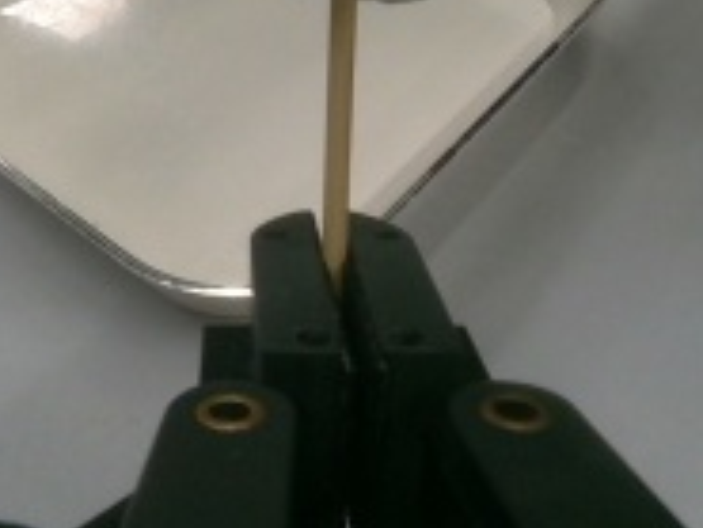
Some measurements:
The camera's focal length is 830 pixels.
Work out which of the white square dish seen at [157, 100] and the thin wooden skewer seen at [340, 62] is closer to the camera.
the thin wooden skewer
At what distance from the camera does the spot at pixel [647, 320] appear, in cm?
16.9 centimetres
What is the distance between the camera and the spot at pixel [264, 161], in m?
0.181 metres
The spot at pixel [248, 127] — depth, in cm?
18.7 centimetres
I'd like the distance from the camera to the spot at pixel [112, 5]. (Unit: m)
0.208 metres
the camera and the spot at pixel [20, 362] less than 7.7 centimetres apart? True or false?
false
